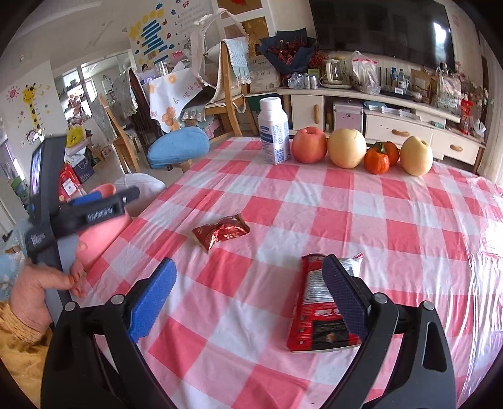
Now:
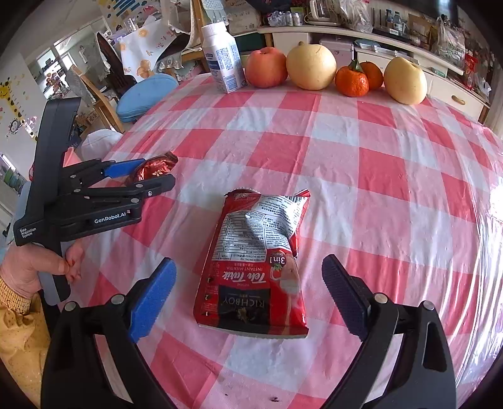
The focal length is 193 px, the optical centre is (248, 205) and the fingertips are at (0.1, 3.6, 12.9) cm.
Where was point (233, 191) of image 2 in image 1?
[309, 255]
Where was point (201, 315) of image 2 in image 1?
[296, 344]
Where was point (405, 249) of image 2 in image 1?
[420, 286]
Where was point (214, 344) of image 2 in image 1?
[303, 366]
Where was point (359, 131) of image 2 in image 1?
[385, 206]
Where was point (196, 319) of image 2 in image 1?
[290, 349]
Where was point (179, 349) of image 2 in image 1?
[272, 376]
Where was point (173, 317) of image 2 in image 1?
[266, 352]
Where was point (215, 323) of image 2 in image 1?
[309, 347]
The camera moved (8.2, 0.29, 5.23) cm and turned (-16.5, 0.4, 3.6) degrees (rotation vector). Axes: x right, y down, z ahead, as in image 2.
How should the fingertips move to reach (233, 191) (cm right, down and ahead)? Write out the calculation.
Match in image 1: (309, 255)
Lens distortion: small
Without the rotation = (309, 255) rotated by (16.5, -0.4, -3.6) degrees = (307, 195)
Parallax in x = 307 - 233 = 74 px
Pixels from centre = 307 - 248 = 59 px
Depth = (focal length * move right - pixels from centre * move ahead) / parallax = (193 * 8.2 - 59 * 5.23) / 74 = (1582.6 - 308.57) / 74 = 1274.03 / 74 = 17.2 cm
Right of the camera = (x - centre x) * depth / focal length = (233 - 248) * 17.2 / 193 = -1.3 cm
Down from the camera = (y - centre y) * depth / focal length = (191 - 205) * 17.2 / 193 = -1.2 cm
Offset = (right, down, depth) - fingertips = (-1.3, -1.2, 17.2) - (0.1, 3.6, 12.9) = (-1.4, -4.8, 4.3) cm
Between the fingers? no
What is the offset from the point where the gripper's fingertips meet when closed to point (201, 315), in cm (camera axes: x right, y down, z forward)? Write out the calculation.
Match in image 1: (296, 344)
Lens distortion: too large to triangulate
Depth ~ 11.4 cm
Right of the camera ~ -3.2 cm
Down from the camera ~ 7.6 cm
Offset = (right, down, depth) - fingertips = (-3.2, 7.6, 11.4) - (0.1, 3.6, 12.9) = (-3.3, 4.0, -1.5) cm
Between the fingers? no
